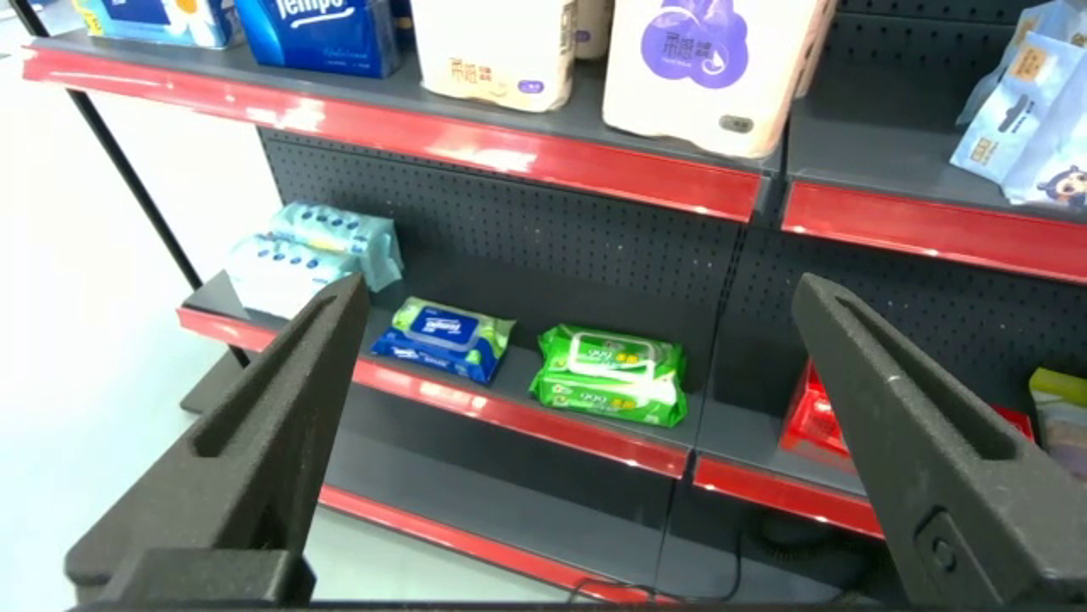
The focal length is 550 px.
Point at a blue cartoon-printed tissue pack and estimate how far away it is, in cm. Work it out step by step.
Pixel: (315, 34)
Edge pixels: (248, 39), (394, 39)
Apparent size = 394 - 248 = 146 px
Physical size: about 15.2 cm
Depth = focal length * physical size / apparent size = 550 * 15.2 / 146 = 57.3 cm
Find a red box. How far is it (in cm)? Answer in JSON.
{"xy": [812, 439], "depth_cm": 67.0}
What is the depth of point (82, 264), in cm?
154.2
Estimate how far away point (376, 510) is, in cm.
95.0
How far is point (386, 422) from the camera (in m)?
1.072
